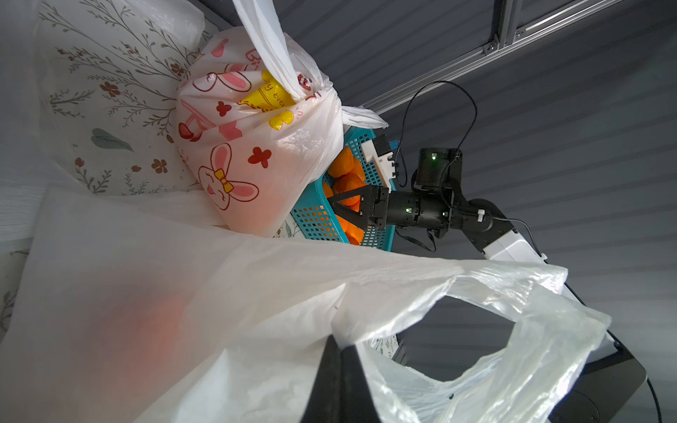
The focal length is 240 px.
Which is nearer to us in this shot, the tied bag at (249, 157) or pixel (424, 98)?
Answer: The tied bag at (249, 157)
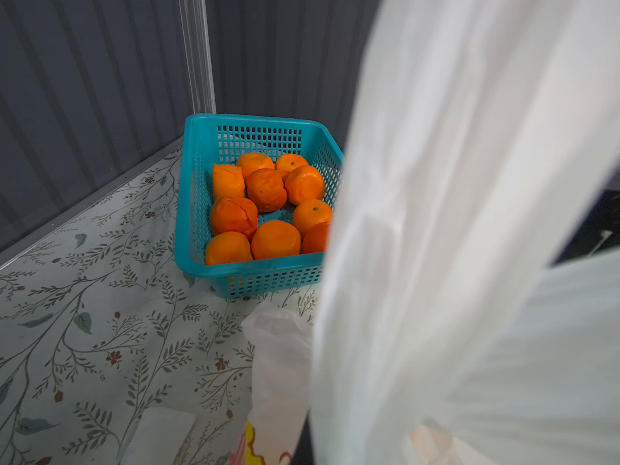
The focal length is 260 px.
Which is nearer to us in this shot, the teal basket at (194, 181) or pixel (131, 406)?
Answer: Pixel (131, 406)
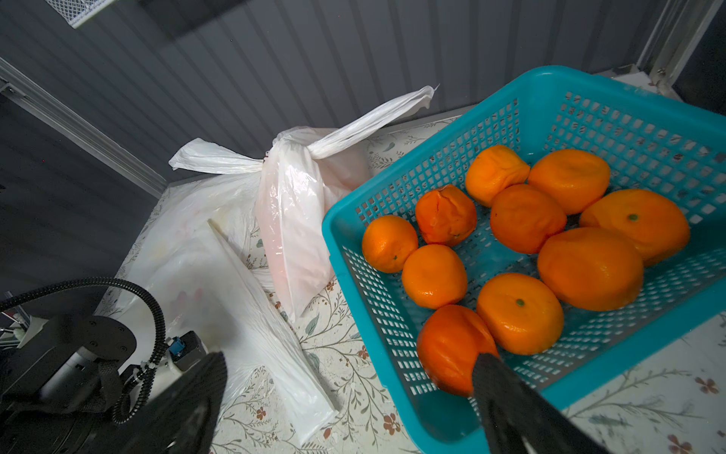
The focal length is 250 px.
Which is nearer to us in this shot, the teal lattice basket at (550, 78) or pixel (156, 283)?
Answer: The teal lattice basket at (550, 78)
